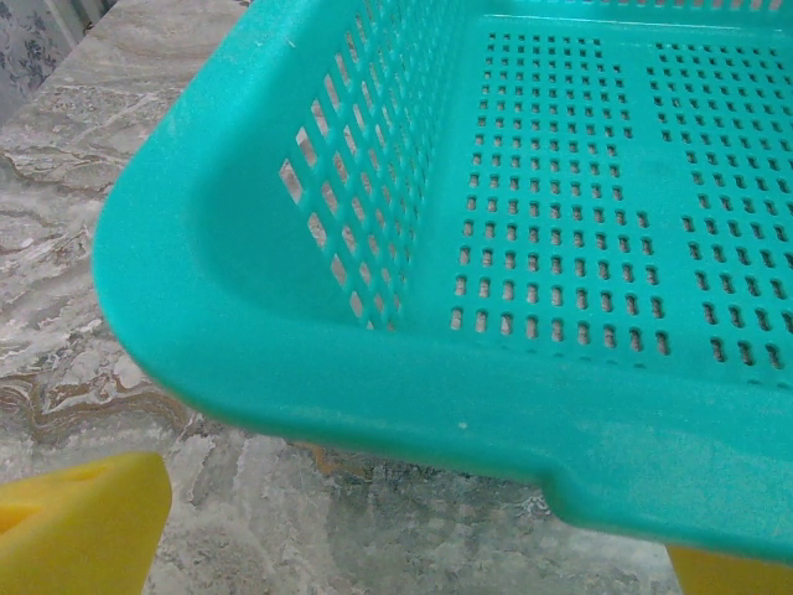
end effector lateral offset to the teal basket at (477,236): 2.8 cm right.
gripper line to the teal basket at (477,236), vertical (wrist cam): 0.9 cm up.
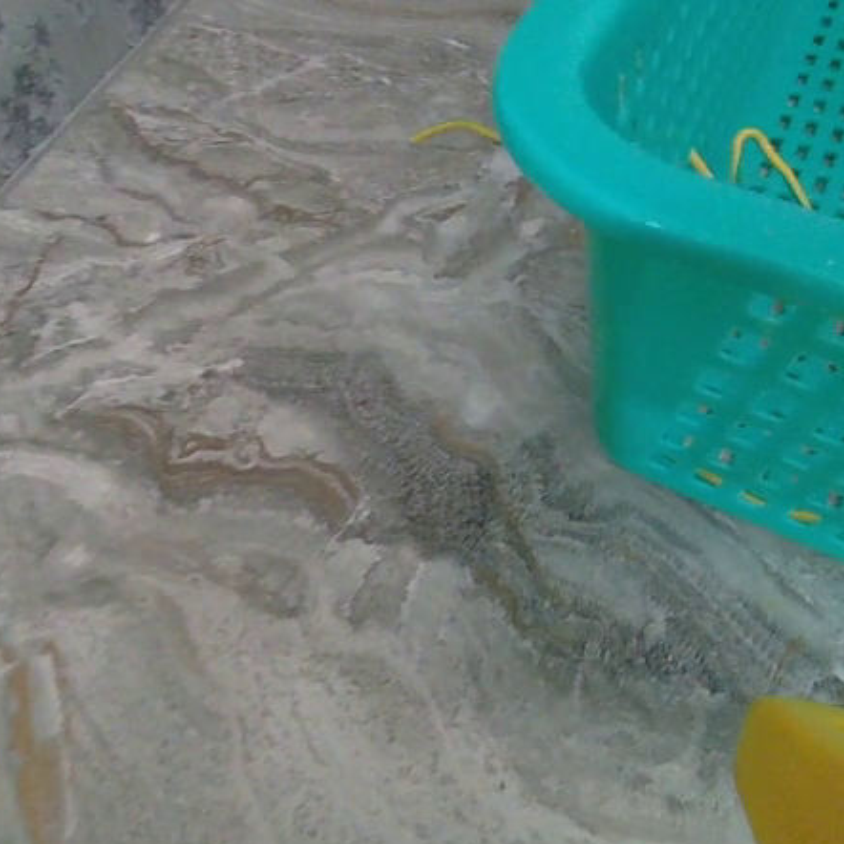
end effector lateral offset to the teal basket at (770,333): 6.4 cm right.
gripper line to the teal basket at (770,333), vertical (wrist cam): 3.9 cm up.
